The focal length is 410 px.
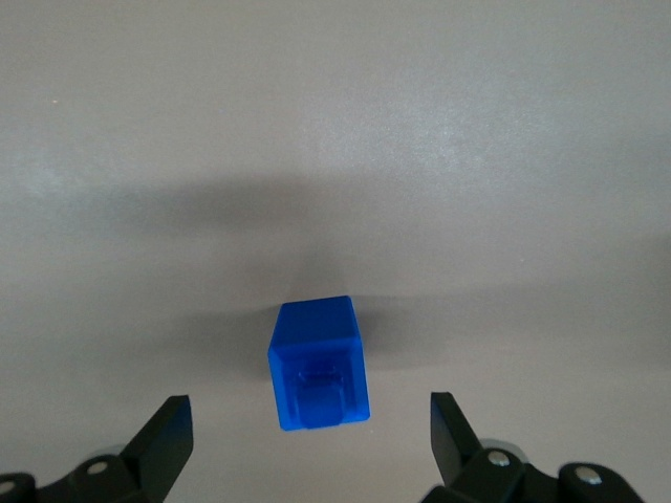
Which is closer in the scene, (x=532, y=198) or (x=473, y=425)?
(x=532, y=198)

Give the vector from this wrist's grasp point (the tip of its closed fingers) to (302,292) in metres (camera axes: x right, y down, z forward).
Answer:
(-0.015, -0.027, 0.107)

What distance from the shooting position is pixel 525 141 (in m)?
0.243

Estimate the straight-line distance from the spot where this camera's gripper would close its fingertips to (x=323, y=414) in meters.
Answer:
0.040

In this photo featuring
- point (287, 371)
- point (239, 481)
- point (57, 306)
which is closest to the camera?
point (287, 371)

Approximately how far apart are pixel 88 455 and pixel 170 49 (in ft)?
0.913

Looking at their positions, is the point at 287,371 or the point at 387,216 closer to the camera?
the point at 287,371

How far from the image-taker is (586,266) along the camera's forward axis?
0.257 m

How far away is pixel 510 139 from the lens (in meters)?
0.243

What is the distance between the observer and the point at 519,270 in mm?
258

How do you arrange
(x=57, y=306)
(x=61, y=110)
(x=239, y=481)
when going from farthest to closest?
(x=239, y=481) → (x=57, y=306) → (x=61, y=110)

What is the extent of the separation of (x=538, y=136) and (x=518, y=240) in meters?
0.064

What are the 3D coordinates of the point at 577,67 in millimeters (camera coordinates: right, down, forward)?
(139, -109, 235)

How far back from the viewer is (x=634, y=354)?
26.8cm

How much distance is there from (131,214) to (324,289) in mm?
130

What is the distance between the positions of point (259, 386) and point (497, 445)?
0.562 feet

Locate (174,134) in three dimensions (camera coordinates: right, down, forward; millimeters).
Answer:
(-100, -71, 243)

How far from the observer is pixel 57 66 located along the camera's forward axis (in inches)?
9.28

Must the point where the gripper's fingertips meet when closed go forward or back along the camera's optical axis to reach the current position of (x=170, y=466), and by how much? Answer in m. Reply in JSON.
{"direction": "back", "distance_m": 0.033}

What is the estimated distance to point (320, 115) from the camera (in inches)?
9.48

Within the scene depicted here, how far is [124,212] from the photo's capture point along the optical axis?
25.2 centimetres

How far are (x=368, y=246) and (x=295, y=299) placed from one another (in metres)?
0.058

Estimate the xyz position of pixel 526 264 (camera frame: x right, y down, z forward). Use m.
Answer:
(0.119, 0.008, 0.257)

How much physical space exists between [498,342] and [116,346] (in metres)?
0.255

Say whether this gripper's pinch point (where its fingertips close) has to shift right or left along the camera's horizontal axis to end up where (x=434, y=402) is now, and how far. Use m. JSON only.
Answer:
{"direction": "right", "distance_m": 0.040}

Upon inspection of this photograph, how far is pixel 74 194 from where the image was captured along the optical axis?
9.84 inches
